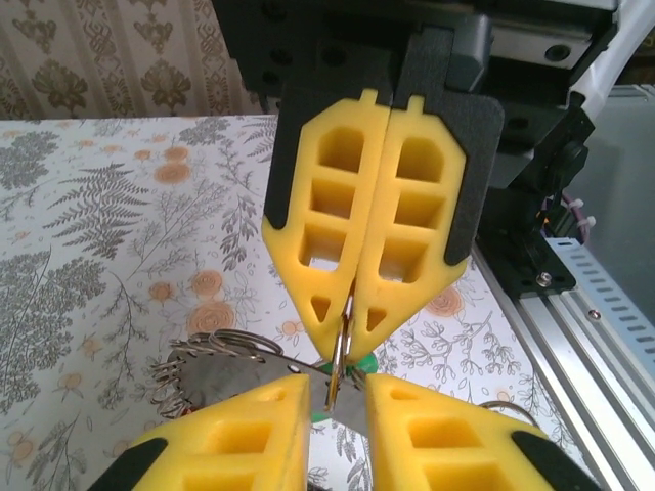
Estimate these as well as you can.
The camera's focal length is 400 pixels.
Distance from camera to point (38, 74) minus distance to point (492, 208): what is it? Measure in inches.
5.4 inches
Point (33, 219) or point (632, 24), which one's closer?
Point (632, 24)
What is the true 3D distance from point (2, 357) to point (33, 219)? Measure in inches.
6.3 inches
Compute the depth of point (2, 357) in camera coordinates. Measure in inches.
11.6 inches
From the camera, how far is point (359, 155)? Measure in inches.
3.9 inches
What's the z-distance of point (92, 344) from the camera? Measure in inches.
12.1 inches
Kindly provide the distance between point (492, 208) and point (92, 344). Measure in inches.
14.9 inches
